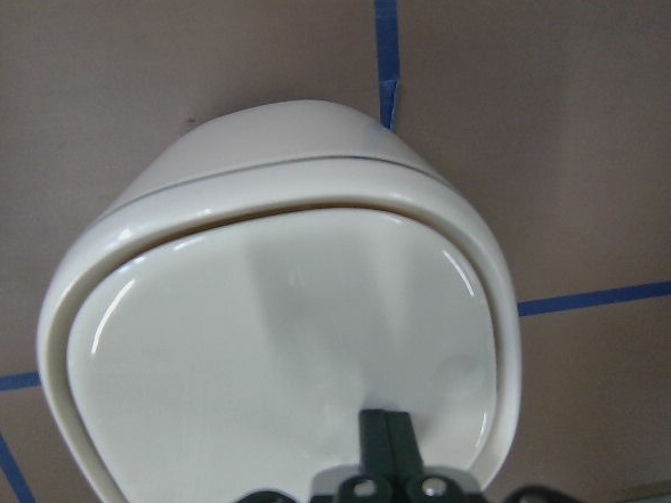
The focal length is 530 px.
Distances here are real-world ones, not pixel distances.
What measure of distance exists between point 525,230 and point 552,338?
7.7 centimetres

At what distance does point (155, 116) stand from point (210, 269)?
0.453 feet

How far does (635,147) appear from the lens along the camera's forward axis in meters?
0.263

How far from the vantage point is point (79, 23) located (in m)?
0.217

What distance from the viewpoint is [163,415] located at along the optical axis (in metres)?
0.142

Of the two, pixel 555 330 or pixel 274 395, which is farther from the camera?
pixel 555 330

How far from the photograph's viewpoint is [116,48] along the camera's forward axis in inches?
8.77

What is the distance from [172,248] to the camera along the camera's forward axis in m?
0.123

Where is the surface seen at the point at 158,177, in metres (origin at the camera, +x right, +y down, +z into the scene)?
(-0.052, -0.022, 0.157)

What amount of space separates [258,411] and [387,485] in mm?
45

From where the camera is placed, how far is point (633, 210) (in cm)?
28.0

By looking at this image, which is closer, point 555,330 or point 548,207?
point 548,207

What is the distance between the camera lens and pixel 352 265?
0.421 feet

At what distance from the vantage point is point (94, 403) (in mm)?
138

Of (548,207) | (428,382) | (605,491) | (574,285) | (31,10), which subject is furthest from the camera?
(605,491)

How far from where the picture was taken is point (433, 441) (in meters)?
0.156

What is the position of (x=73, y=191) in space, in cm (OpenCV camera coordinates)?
(-12.2, -2.8, 24.9)

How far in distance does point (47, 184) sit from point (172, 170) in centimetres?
12.5

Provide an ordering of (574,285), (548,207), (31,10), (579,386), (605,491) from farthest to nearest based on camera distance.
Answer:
(605,491), (579,386), (574,285), (548,207), (31,10)

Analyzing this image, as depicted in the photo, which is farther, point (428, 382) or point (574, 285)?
point (574, 285)

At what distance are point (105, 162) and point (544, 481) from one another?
35.0 cm

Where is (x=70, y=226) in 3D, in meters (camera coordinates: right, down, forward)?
(-0.128, -0.012, 0.257)

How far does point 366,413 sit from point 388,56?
0.157m
